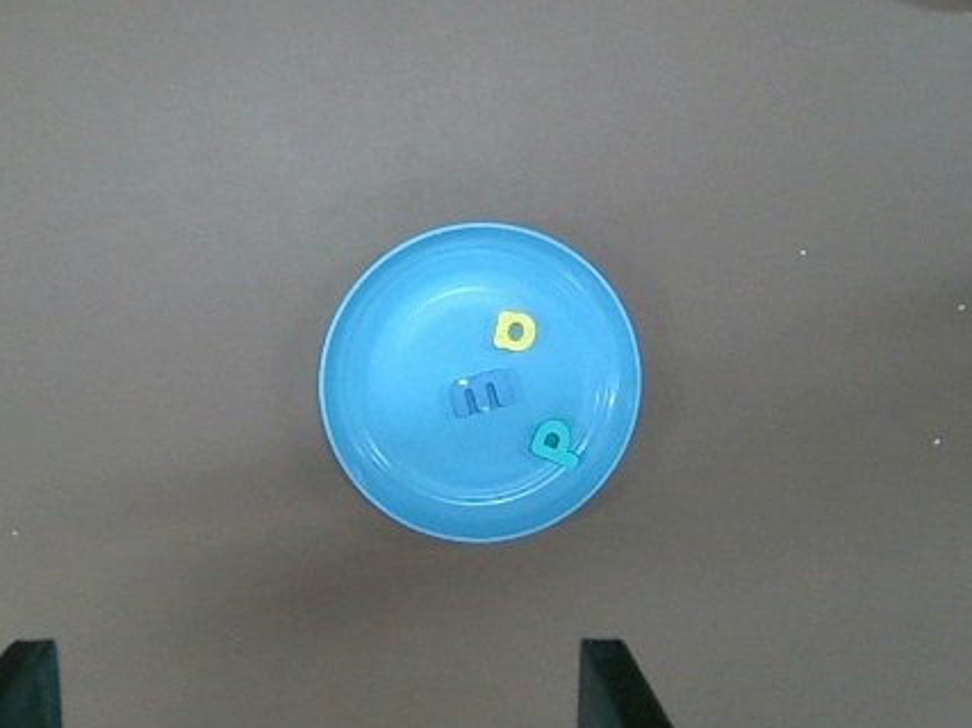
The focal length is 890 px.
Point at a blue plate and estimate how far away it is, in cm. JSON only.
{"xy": [479, 362], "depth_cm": 55.5}
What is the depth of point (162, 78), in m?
0.549
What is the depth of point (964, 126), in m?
0.560
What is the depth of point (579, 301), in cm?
54.7
